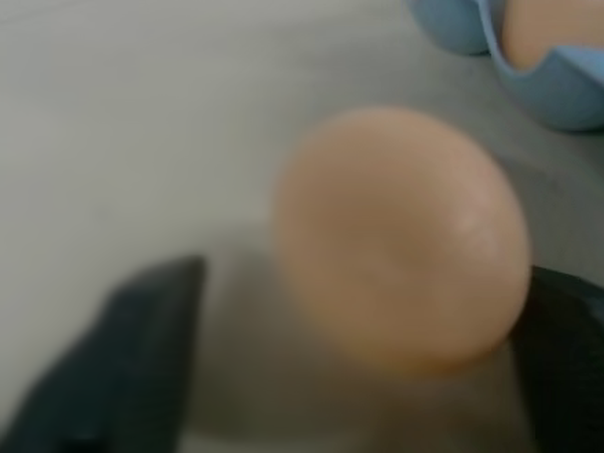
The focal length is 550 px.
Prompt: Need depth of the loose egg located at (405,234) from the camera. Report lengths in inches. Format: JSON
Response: {"estimate_in": 3.1}

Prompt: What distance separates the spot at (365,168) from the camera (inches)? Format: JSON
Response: {"estimate_in": 3.3}

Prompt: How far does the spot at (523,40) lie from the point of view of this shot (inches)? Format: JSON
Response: {"estimate_in": 4.9}

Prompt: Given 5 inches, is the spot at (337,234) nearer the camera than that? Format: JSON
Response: {"estimate": true}

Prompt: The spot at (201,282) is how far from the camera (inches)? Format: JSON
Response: {"estimate_in": 4.1}

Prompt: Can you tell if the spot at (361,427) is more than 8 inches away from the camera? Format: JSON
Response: {"estimate": false}

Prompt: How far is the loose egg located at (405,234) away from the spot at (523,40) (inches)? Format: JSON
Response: {"estimate_in": 2.9}

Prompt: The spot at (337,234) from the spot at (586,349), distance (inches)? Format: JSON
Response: {"estimate_in": 1.5}

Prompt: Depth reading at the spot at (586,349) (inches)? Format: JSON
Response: {"estimate_in": 2.8}

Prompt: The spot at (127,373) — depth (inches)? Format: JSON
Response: {"estimate_in": 2.6}

